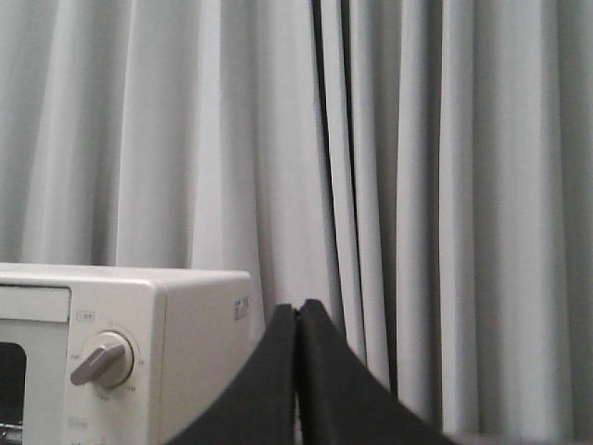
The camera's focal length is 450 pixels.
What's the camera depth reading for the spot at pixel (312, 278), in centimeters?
71.4 centimetres
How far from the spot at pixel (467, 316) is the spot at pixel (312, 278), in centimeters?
23.1 centimetres
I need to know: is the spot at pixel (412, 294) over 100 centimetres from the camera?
no
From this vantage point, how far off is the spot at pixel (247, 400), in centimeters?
7.2 centimetres
